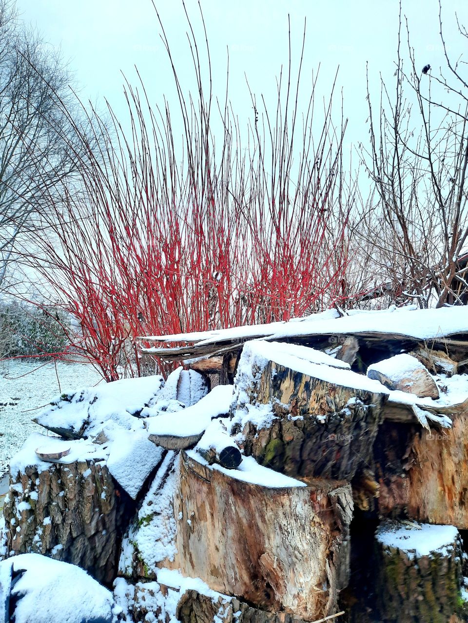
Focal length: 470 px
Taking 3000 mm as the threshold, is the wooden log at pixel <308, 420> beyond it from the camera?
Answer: No.
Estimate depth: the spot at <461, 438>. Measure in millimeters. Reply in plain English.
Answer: Seen from the camera, the spot at <461, 438> lies at a depth of 1336 mm.
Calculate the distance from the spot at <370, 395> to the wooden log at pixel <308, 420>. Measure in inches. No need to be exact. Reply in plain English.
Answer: The vector from the spot at <370, 395> to the wooden log at pixel <308, 420> has a length of 7 in.
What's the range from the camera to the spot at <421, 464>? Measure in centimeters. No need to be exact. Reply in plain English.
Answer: The camera is separated from the spot at <421, 464> by 138 cm.
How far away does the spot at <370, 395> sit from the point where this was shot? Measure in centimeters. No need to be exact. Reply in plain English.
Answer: The estimated depth of the spot at <370, 395> from the camera is 120 cm.
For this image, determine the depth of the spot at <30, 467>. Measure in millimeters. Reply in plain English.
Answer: The spot at <30, 467> lies at roughly 1512 mm from the camera.
